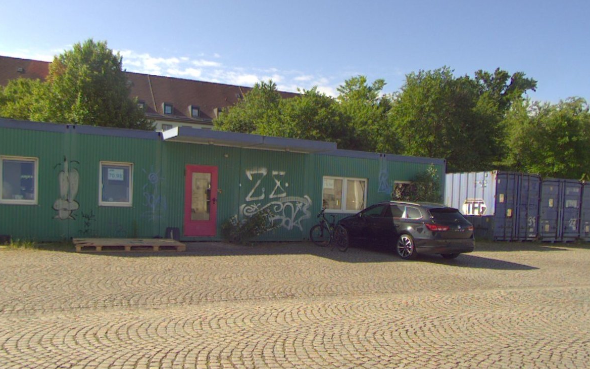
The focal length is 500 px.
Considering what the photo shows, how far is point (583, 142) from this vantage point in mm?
53794

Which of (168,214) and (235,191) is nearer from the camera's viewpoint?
(168,214)

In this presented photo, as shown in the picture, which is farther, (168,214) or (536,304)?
(168,214)

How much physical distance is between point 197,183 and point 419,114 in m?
31.7

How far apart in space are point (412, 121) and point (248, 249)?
129ft

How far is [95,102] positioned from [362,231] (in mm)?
26482

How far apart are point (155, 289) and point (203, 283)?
903 millimetres

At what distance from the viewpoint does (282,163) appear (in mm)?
15869

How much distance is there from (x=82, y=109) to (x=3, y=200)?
23.9 m

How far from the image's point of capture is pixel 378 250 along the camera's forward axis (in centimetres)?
1326

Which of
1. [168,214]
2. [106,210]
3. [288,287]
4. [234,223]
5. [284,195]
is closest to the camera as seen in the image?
[288,287]

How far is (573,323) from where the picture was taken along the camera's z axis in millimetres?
6264

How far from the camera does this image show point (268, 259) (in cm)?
1060

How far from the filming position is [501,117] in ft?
191

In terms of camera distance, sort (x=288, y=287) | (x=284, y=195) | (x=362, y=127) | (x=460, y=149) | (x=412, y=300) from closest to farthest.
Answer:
(x=412, y=300)
(x=288, y=287)
(x=284, y=195)
(x=362, y=127)
(x=460, y=149)

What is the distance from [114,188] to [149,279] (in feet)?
26.6

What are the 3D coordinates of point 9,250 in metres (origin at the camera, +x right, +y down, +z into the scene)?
(-5.81, 1.29, 9.54)

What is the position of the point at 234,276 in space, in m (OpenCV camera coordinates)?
(-1.06, 1.54, 8.58)

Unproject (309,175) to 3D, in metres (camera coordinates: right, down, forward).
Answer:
(0.45, -0.28, 16.42)

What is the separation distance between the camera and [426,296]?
7730 mm

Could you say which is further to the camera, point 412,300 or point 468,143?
point 468,143

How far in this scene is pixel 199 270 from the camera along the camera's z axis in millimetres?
8851

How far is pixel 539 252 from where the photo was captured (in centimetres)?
1496
